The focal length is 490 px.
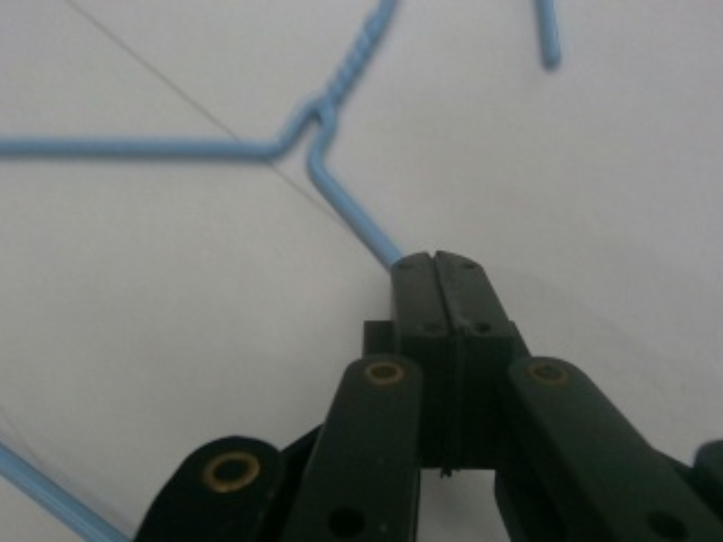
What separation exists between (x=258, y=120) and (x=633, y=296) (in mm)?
110

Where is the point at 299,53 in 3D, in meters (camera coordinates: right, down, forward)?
(-0.019, -0.067, 0.150)

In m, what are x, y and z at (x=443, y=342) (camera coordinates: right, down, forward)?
(0.012, 0.010, 0.071)

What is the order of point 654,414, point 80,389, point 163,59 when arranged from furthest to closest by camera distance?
1. point 163,59
2. point 80,389
3. point 654,414

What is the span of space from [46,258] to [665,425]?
0.16 m

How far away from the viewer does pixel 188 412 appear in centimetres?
11.7

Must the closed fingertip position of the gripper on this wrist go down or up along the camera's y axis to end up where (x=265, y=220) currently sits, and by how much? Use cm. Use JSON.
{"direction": "up", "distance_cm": 2.0}

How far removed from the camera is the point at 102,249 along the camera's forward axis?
13.6 centimetres

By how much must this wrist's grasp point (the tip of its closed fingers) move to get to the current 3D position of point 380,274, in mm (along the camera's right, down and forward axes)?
(-10, -5, 10)

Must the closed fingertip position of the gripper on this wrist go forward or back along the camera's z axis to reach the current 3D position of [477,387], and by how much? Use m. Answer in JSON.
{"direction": "back", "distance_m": 0.041}

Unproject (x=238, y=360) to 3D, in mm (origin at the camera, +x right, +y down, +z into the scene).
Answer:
(-29, 21, 120)

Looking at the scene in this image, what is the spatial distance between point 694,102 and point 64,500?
0.18 meters

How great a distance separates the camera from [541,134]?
0.423ft

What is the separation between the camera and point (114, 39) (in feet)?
0.54

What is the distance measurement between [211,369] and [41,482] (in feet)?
0.15

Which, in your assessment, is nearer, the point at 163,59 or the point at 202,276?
the point at 202,276

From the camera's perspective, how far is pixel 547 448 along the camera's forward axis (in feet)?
0.17

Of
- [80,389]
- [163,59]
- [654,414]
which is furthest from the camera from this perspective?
[163,59]

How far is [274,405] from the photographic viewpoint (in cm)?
11.5

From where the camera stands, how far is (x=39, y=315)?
0.13m

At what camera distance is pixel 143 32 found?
16.3cm

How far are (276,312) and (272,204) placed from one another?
30mm

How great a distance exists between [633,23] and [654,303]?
8.5cm

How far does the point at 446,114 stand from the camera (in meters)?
0.14

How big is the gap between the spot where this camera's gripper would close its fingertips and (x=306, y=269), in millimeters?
33

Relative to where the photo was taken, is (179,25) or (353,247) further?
(179,25)

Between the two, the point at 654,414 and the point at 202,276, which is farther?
the point at 202,276
